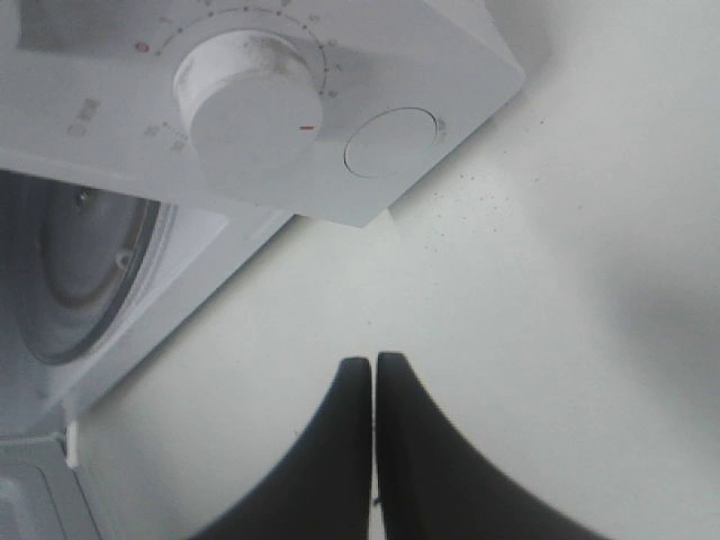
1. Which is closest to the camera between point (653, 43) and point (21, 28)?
point (21, 28)
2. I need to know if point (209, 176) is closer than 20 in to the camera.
yes
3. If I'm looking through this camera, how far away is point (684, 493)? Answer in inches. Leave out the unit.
5.9
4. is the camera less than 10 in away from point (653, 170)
yes
